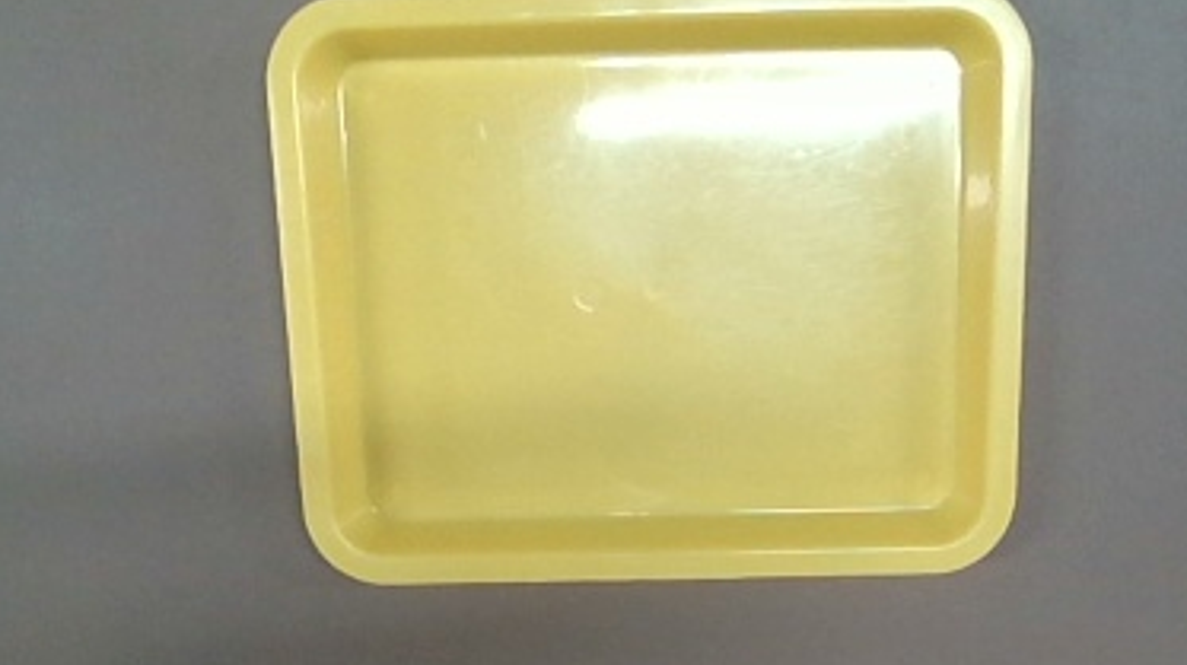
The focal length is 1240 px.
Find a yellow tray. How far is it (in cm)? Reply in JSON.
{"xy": [653, 265], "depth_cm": 57.4}
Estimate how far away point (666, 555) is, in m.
0.580
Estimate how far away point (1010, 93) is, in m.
0.528
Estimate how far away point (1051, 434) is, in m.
0.584
